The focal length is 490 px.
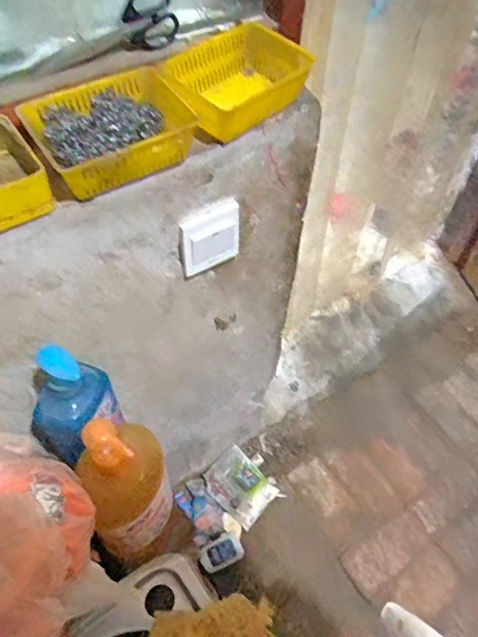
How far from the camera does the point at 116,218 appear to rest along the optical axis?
0.551 metres

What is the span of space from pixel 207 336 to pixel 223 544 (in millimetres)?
608

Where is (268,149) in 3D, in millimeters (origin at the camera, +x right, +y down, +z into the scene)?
(37, -214, 628)

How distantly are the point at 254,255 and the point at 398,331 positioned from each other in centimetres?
100.1

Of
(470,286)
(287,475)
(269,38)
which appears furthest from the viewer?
(470,286)

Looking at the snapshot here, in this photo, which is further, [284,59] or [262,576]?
[262,576]

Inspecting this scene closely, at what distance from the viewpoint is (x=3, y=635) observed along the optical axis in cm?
22.7

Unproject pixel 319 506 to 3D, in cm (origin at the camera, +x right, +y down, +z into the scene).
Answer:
(20.7, 48.3, 124.7)

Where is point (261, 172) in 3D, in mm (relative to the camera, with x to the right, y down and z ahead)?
(29, -190, 646)

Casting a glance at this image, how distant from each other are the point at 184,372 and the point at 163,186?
15.70 inches

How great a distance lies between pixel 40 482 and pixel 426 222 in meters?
1.739

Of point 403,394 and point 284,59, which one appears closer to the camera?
point 284,59

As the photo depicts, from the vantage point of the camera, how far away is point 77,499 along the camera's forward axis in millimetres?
347

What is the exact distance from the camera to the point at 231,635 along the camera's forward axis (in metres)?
0.470

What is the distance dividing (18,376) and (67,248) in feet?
0.652

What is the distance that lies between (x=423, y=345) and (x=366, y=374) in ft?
0.794

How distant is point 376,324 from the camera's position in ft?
5.324

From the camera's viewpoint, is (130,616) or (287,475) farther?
(287,475)

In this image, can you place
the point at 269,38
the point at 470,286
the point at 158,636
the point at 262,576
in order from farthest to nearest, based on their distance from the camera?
the point at 470,286, the point at 262,576, the point at 269,38, the point at 158,636

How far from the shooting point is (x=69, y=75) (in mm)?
567

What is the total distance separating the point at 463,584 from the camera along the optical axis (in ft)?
3.683

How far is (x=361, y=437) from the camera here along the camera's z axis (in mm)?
1369

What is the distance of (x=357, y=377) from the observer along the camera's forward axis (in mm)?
1470
